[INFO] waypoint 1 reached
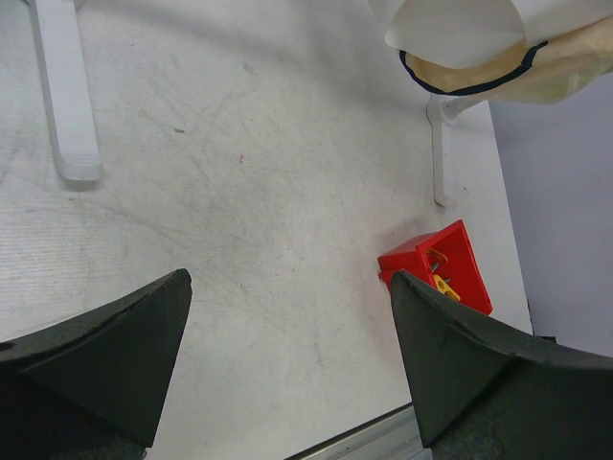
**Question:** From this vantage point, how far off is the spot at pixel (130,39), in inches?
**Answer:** About 14.5 inches.

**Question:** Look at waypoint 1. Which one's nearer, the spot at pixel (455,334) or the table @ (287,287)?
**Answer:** The spot at pixel (455,334), I think.

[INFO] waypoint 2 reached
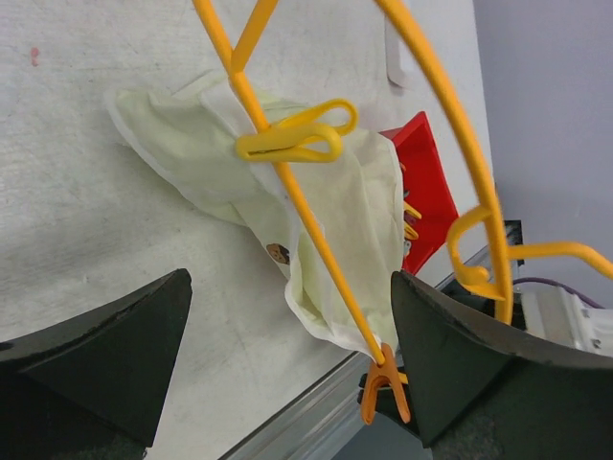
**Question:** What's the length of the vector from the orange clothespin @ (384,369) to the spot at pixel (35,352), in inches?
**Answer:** The distance is about 9.4 inches.

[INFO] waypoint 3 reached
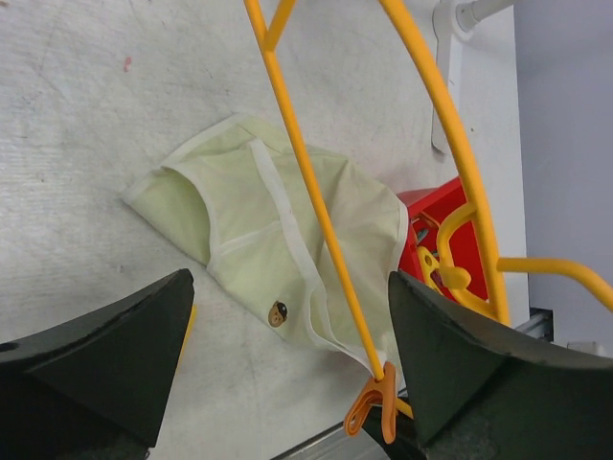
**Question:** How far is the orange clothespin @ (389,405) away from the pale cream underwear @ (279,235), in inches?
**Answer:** Approximately 6.4 inches.

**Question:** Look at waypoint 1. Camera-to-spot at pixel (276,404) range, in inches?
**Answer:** About 15.5 inches.

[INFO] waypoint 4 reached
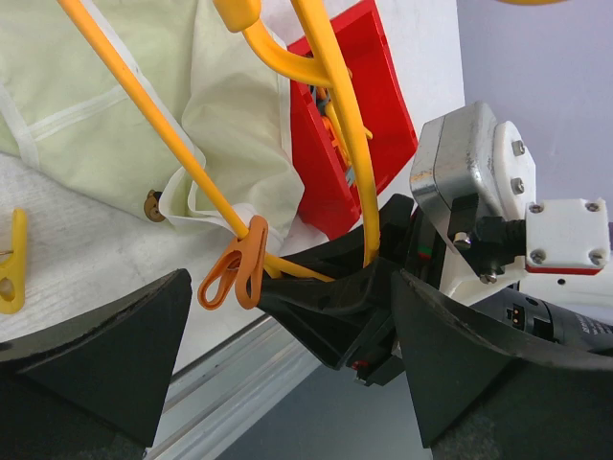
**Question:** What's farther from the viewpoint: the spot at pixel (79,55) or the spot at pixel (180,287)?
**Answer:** The farther one is the spot at pixel (79,55).

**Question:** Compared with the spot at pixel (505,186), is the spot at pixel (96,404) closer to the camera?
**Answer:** yes

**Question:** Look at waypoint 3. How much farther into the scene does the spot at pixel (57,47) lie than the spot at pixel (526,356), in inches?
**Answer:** About 6.5 inches.

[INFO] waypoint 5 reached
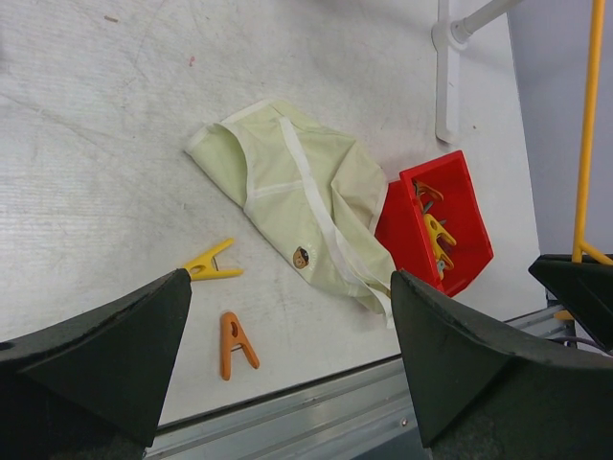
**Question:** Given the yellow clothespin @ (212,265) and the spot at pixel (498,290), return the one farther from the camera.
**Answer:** the spot at pixel (498,290)

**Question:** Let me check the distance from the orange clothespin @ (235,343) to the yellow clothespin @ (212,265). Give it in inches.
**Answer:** Somewhere around 2.9 inches.

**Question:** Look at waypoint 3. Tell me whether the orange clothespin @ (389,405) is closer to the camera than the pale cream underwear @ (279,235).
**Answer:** yes

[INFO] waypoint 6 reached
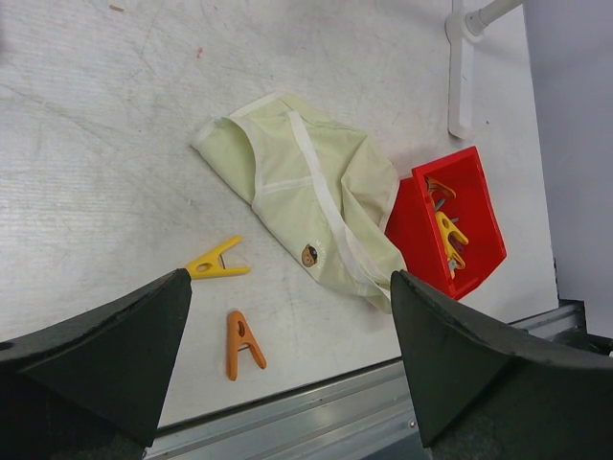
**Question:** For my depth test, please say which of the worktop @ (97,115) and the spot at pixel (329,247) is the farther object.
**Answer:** The spot at pixel (329,247), it's more distant.

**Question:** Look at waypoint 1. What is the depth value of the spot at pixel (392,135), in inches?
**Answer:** Looks like 23.5 inches.

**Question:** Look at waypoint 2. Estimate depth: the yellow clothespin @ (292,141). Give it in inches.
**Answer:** I'd estimate 5.9 inches.

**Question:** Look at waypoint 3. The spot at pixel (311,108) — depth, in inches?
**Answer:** It's 14.1 inches away.

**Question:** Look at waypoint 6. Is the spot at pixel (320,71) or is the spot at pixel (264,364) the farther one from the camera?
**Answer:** The spot at pixel (320,71) is the more distant one.

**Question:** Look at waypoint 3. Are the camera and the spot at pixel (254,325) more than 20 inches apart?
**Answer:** no

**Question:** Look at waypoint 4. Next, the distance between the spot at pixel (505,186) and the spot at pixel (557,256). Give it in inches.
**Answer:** Looks like 1.2 inches.

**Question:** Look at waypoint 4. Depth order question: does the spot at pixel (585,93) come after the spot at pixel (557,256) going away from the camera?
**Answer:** yes

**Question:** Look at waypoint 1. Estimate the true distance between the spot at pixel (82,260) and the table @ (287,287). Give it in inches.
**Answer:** I get 8.1 inches.

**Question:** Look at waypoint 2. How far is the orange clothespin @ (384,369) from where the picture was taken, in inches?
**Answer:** Looks like 10.6 inches.

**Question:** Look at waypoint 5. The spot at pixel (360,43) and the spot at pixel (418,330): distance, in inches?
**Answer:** About 18.4 inches apart.

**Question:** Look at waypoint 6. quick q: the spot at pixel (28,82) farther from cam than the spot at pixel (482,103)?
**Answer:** no

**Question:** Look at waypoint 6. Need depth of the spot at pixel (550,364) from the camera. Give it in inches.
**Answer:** Looks like 2.2 inches.

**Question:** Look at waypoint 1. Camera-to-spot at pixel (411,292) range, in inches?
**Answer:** Its depth is about 4.8 inches.

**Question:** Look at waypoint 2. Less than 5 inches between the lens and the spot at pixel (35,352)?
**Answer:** yes

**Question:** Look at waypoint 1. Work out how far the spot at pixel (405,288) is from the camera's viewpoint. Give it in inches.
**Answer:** It's 5.1 inches away.

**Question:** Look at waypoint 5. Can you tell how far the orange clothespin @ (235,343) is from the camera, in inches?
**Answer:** That's 13.2 inches.

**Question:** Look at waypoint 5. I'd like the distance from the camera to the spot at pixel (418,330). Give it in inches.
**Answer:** The depth is 4.5 inches.

